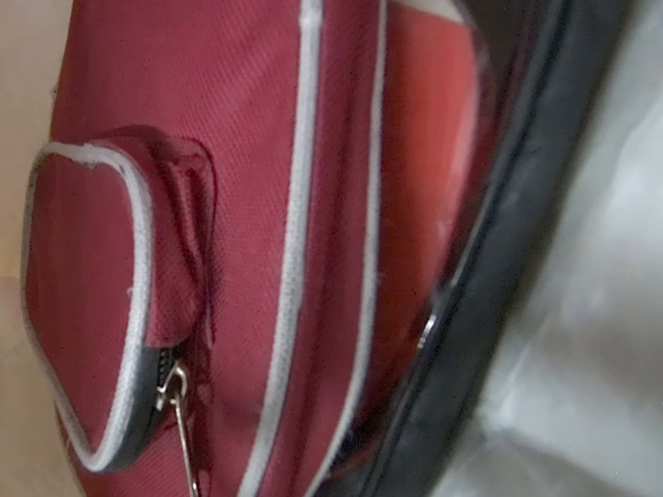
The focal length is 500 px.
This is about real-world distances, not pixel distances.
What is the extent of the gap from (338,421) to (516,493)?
0.117ft

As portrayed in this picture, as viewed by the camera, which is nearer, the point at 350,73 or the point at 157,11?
the point at 350,73

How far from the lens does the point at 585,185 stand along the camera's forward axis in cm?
10.2

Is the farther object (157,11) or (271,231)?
(157,11)

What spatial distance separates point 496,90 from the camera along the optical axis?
4.20 inches

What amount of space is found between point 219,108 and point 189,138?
12mm

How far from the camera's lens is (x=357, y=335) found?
0.356 feet

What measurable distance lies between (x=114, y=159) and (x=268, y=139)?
4.7cm

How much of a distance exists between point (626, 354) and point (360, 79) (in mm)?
63

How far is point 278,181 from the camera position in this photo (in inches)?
3.86

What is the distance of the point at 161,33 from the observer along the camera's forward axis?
0.124 meters

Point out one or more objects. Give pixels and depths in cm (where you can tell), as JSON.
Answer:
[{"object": "black pouch", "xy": [530, 204]}, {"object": "red paddle", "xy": [437, 87]}, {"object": "maroon case", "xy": [205, 142], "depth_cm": 11.1}]

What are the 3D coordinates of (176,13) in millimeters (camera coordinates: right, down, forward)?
(-38, -53, 119)

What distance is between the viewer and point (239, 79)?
0.103m

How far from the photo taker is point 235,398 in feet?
0.351

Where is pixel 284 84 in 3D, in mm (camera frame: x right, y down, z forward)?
(-10, -28, 95)

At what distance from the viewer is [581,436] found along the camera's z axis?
0.335ft
